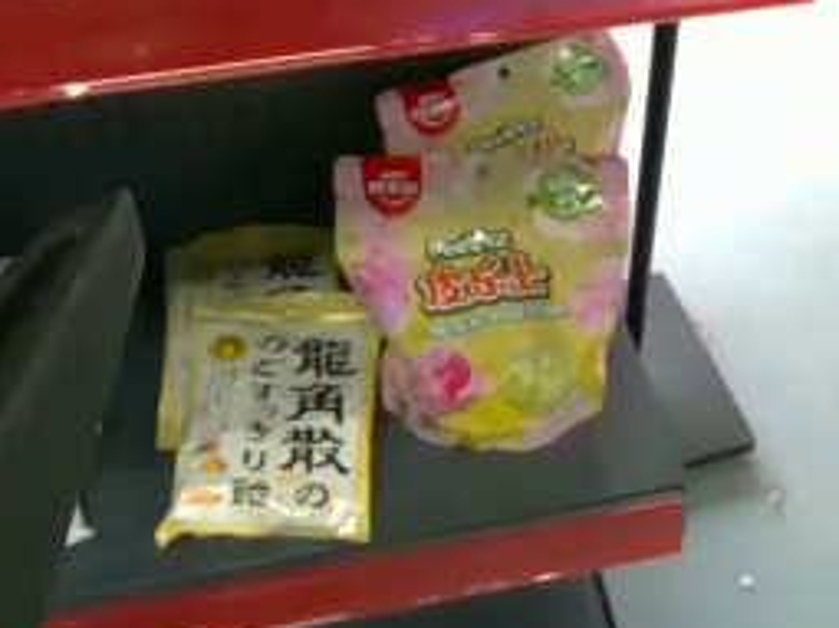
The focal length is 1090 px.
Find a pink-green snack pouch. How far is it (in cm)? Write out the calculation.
Pixel: (482, 238)
Edge pixels: (363, 302), (620, 302)
Size in the image = 620 - 363 = 257 px
Real size ≈ 15.8 cm
Distance from the camera = focal length × real size / size in the image = 1090 × 15.8 / 257 = 67.0 cm
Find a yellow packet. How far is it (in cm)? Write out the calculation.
Pixel: (278, 452)
Edge pixels: (187, 416), (368, 424)
Size in the image = √((368 - 187)² + (424 - 416)²) = 181 px
Real size ≈ 12.0 cm
Distance from the camera = focal length × real size / size in the image = 1090 × 12.0 / 181 = 72.3 cm
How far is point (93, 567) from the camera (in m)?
0.67
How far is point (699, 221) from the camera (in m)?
1.62
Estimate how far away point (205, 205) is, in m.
0.85
